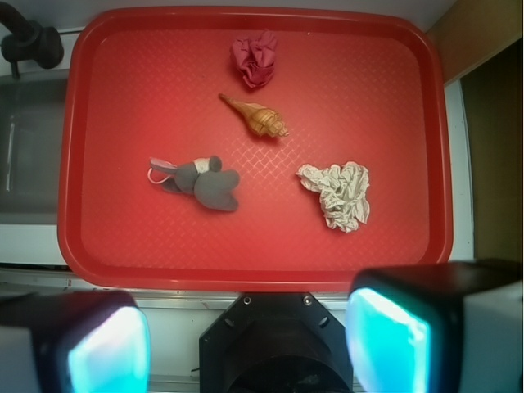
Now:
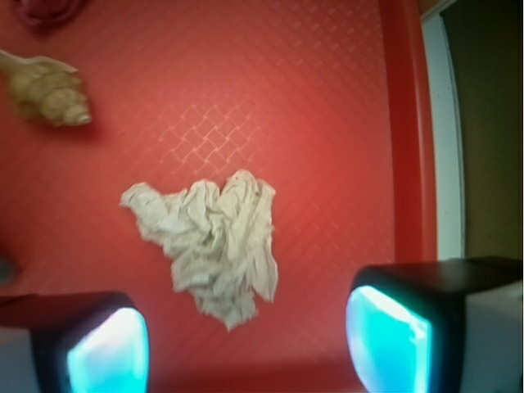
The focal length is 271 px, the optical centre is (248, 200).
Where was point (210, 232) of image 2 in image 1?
[339, 186]
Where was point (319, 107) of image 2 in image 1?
[387, 132]
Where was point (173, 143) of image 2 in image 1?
[315, 147]
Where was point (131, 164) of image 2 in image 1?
[296, 156]
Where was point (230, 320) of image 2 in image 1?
[347, 228]
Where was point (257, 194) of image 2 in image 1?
[360, 171]
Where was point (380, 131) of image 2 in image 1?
[420, 145]
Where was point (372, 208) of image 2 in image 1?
[416, 186]
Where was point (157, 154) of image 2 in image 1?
[308, 152]
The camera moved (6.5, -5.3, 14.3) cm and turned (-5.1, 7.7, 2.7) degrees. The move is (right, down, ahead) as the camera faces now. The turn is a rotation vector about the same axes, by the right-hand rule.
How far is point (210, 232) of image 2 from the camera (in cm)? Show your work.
Match in image 1: (339, 186)
Lens distortion: small
Without the rotation = (339, 186) rotated by (5.1, -7.7, -2.7) degrees = (299, 159)
Disparity in x = 299 - 210 = 89 px
Pixels from centre = 299 - 248 = 51 px
Depth = (focal length * move right - pixels from centre * move ahead) / disparity = (271 * 6.5 - 51 * 14.3) / 89 = (1761.5 - 729.3) / 89 = 1032.2 / 89 = 11.6 cm
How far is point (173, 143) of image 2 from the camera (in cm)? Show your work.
Match in image 1: (315, 147)
Lens distortion: small
Without the rotation = (315, 147) rotated by (5.1, -7.7, -2.7) degrees = (275, 121)
Disparity in x = 275 - 173 = 102 px
Pixels from centre = 275 - 248 = 27 px
Depth = (focal length * move right - pixels from centre * move ahead) / disparity = (271 * 6.5 - 27 * 14.3) / 102 = (1761.5 - 386.1) / 102 = 1375.4 / 102 = 13.5 cm
